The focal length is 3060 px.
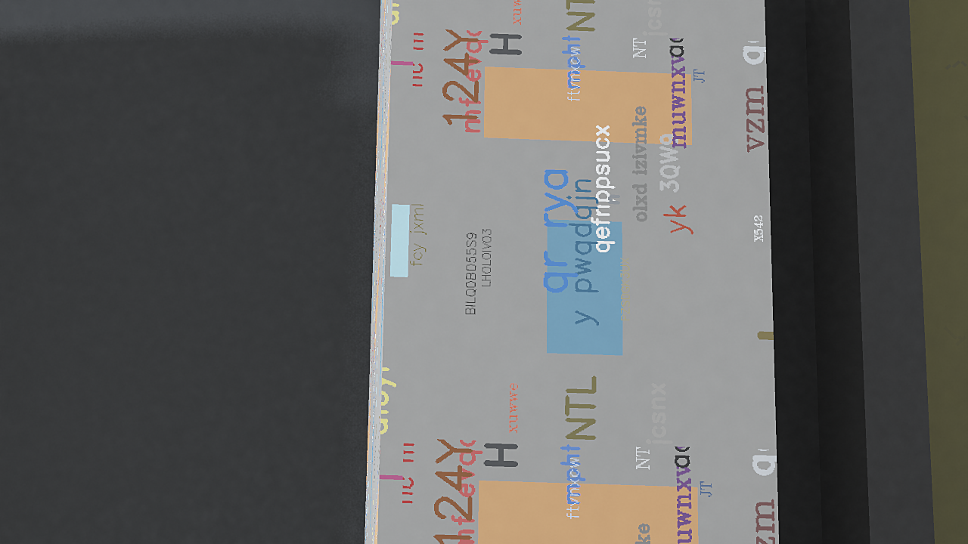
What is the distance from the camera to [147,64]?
69.5 centimetres

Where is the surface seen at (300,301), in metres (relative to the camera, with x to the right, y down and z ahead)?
(-0.040, 0.006, 0.673)

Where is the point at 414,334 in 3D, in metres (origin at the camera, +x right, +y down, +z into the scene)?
(-0.011, 0.010, 0.478)

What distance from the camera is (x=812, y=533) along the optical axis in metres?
0.653

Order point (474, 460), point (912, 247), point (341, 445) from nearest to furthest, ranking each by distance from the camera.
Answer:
point (474, 460) < point (912, 247) < point (341, 445)

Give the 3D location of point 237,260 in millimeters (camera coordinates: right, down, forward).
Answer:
(-55, -3, 676)

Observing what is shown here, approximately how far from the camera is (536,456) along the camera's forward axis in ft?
1.547

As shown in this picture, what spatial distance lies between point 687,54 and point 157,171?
21.3 centimetres

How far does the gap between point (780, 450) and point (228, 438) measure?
4.69 inches

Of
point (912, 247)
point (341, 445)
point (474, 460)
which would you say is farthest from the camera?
point (341, 445)

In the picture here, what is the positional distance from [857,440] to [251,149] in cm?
16.5

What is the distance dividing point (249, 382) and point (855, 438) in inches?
5.51

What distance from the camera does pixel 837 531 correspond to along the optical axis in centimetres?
62.6

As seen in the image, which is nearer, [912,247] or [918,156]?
[912,247]

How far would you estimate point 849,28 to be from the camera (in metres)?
0.621

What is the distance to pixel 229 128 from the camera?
68.9cm

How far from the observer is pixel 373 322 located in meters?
0.627

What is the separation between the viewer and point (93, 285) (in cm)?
67.3

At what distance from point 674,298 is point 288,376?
19.7 centimetres

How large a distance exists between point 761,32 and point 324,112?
0.673 ft

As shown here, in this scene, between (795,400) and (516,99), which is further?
(795,400)

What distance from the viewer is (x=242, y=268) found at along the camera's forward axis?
2.216 ft
